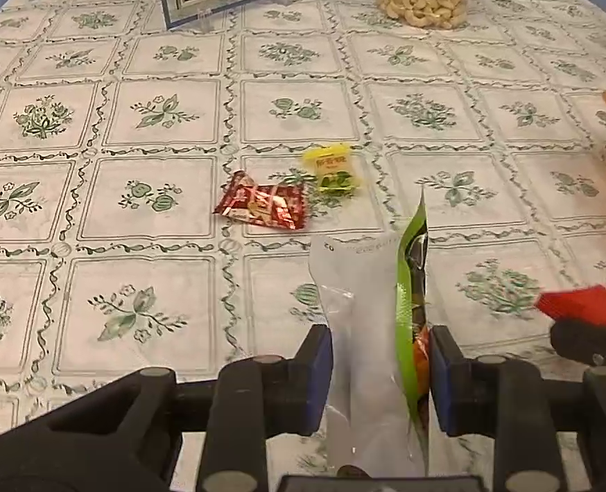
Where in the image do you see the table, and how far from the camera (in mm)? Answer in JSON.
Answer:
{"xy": [188, 120], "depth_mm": 360}

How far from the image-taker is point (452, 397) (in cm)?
9.8

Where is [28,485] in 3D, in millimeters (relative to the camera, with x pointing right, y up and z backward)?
(-39, -33, -59)

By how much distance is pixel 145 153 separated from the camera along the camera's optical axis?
13.18 inches

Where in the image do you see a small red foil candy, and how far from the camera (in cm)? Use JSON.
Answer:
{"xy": [261, 207], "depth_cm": 29.5}

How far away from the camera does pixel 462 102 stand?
1.309 feet

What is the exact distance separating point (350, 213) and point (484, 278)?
3.47 inches

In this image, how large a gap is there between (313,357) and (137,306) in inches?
6.47

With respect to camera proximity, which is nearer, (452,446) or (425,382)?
(425,382)

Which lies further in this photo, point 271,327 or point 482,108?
point 482,108

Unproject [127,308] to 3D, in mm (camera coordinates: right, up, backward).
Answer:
(-91, -32, -256)

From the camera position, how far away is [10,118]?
0.35 metres

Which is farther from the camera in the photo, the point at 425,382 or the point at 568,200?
the point at 568,200

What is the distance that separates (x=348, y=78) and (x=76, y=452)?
0.38 metres

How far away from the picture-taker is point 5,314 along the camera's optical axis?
245 millimetres

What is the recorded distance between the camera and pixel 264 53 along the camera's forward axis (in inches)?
16.84

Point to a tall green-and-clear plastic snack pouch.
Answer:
(382, 328)

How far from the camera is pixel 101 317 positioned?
0.25 m

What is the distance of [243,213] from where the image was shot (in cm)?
29.7

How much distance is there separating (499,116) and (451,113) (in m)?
0.04

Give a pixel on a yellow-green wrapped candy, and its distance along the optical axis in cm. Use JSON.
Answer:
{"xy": [335, 169], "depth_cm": 32.0}
